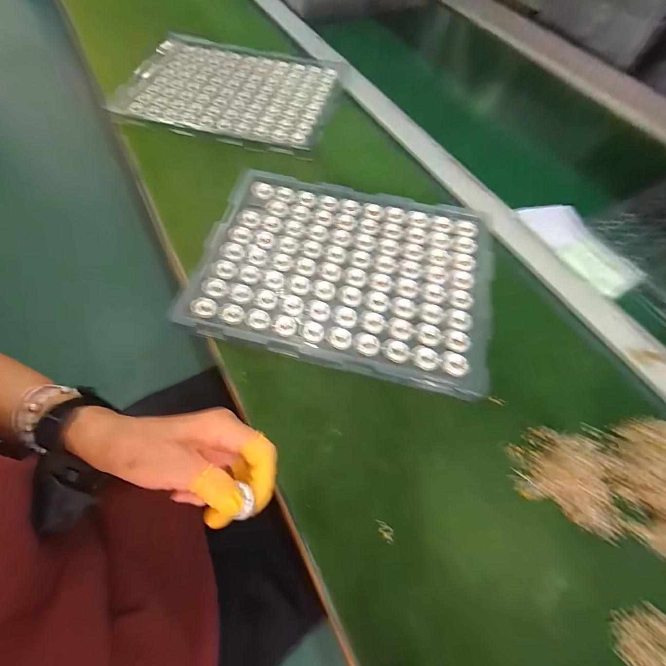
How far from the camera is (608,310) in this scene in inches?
14.86

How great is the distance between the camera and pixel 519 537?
263mm

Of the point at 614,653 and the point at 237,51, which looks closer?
the point at 614,653

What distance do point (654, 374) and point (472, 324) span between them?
0.21m

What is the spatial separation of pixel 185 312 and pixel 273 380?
4.95 inches

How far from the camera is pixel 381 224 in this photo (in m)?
0.41

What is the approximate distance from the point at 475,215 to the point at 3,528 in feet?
1.76

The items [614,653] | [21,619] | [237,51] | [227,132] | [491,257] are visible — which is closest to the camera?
[21,619]

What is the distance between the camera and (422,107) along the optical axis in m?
0.95

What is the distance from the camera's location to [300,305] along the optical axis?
1.165 feet

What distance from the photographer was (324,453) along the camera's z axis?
0.981ft

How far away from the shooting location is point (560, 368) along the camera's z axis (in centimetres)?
33.3

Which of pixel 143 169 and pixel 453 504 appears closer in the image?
pixel 453 504

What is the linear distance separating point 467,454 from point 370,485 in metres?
0.10

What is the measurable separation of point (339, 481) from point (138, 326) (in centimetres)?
165.2

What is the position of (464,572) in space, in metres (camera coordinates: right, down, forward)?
(0.108, 0.197, 0.251)

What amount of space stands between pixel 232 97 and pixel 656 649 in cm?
82.5

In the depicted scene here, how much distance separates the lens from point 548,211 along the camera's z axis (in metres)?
0.45

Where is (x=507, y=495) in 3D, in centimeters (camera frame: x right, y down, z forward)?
(16.0, 14.9, 27.9)

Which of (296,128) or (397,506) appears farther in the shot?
(296,128)

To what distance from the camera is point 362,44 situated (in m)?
0.77

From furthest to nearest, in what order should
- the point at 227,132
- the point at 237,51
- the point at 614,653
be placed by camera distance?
the point at 237,51 > the point at 227,132 > the point at 614,653

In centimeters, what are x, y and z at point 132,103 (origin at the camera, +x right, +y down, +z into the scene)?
(-32.5, -37.3, 49.6)
